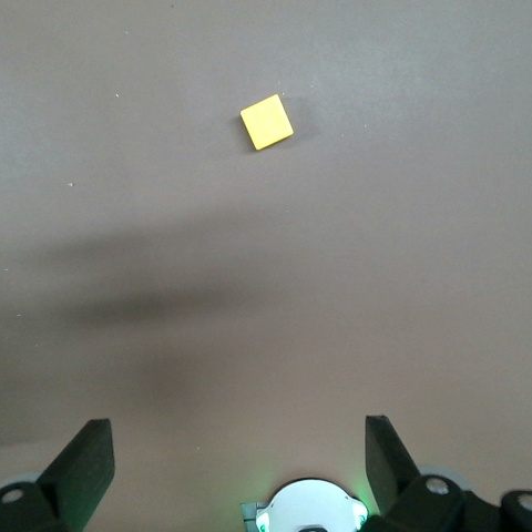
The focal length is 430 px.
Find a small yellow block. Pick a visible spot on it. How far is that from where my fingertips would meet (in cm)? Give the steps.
Where the fingertips would meet: pixel (239, 423), depth ~ 16.4 cm
Small yellow block: pixel (267, 122), depth ~ 51.4 cm
Ahead = object depth - fingertip depth = 51.4 - 16.4 = 35.0 cm
Right of the fingertips ~ 1.1 cm
Down from the fingertips ~ -23.4 cm
Total distance = sqrt(ahead**2 + right**2 + down**2) = sqrt(35.0**2 + 1.1**2 + (-23.4)**2) = 42.1 cm
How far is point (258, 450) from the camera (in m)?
0.697
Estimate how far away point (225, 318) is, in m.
0.634
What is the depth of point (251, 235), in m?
0.599
